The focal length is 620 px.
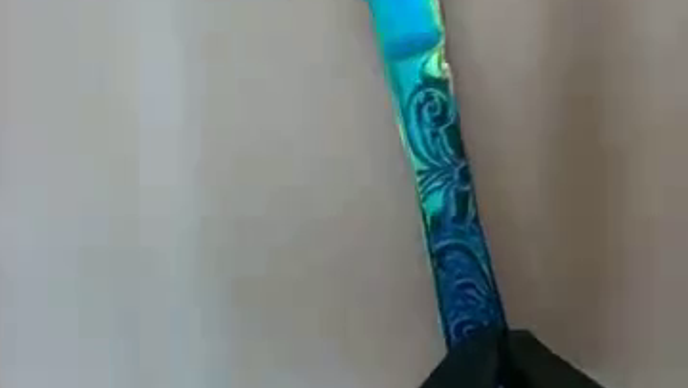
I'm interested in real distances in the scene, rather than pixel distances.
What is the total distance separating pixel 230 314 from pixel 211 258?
1.0 cm

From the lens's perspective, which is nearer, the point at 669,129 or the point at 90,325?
the point at 669,129

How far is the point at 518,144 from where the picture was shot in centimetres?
9.4

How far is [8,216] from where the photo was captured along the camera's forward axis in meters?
0.120

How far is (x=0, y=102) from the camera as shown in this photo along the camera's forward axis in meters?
0.118

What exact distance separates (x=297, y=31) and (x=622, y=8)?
0.049 metres

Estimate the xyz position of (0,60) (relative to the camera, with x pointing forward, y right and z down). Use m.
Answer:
(0.117, -0.057, -0.022)

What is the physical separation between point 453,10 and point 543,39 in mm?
14

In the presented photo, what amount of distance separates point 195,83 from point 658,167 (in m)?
0.074

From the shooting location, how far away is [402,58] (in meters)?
0.094

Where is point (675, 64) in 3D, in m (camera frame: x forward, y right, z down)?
(0.086, 0.048, -0.019)

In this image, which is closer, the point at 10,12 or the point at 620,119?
the point at 620,119

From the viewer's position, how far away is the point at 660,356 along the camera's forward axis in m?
0.089

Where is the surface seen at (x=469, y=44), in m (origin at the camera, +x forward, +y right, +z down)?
(0.094, 0.019, -0.022)

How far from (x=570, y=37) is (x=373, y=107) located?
31mm

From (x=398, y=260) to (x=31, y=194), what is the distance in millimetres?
66

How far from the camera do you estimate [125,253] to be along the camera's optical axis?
0.376ft

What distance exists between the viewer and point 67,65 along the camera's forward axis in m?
0.113

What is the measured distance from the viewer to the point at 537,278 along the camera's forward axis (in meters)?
0.095

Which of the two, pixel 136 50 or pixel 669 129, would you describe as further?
pixel 136 50

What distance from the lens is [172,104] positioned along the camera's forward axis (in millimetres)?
109
